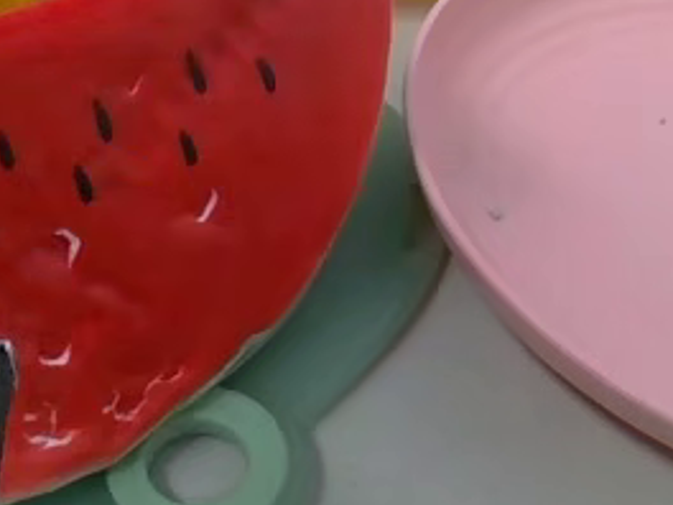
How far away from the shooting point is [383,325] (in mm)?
203

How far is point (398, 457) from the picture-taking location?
19.0 cm

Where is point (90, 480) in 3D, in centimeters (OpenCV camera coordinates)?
(-4.3, 4.0, 17.2)

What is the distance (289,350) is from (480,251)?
41 millimetres

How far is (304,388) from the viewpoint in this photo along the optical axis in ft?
0.63

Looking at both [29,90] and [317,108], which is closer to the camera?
[29,90]

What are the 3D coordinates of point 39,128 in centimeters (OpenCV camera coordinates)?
(-4.2, -1.8, 14.2)

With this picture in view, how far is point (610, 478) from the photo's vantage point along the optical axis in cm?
19.1

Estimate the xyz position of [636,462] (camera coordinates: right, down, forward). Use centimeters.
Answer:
(5.6, 4.0, 19.3)

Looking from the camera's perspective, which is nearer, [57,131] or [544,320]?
[57,131]

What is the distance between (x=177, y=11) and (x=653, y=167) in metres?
0.14

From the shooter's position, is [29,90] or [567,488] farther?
[567,488]

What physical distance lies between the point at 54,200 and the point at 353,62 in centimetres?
6.0

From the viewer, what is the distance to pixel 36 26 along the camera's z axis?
5.45 inches

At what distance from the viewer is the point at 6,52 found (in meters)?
0.14

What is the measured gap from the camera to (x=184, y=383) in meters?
0.17

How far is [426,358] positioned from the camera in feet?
0.68

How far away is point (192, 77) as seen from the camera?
0.16m

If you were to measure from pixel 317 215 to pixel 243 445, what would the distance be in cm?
4.3

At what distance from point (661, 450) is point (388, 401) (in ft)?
0.17
